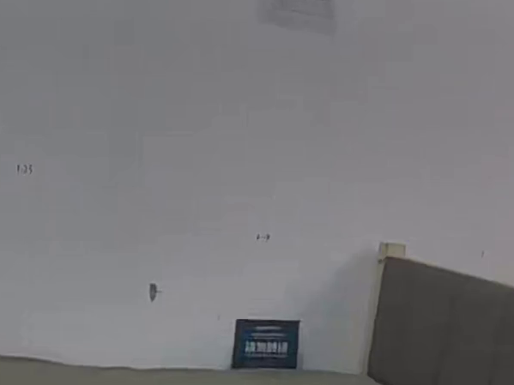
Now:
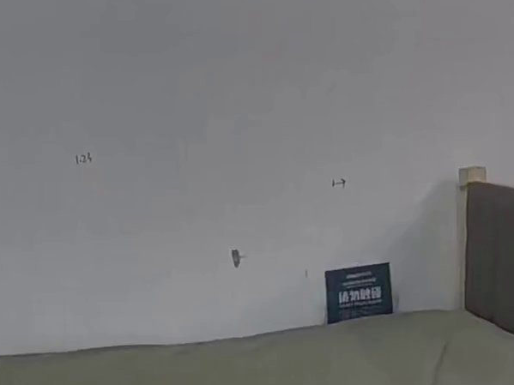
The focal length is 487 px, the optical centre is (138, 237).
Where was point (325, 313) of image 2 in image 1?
[230, 359]
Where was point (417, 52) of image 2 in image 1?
[359, 129]
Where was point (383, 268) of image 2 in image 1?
[293, 326]
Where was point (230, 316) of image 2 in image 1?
[137, 348]
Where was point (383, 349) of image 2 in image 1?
out of view
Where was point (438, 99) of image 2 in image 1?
[371, 175]
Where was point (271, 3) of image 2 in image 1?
[232, 58]
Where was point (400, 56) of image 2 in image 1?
[343, 129]
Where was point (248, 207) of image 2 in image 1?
[173, 245]
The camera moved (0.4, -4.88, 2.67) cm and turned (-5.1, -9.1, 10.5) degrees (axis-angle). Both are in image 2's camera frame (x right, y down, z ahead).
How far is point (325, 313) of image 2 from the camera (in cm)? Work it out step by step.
In image 1: (230, 359)
Lens distortion: too large to triangulate
Depth by eye ~ 118.8 cm
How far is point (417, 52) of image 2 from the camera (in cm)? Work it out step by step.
In image 1: (359, 129)
Lens distortion: too large to triangulate
Depth by eye ~ 105.4 cm
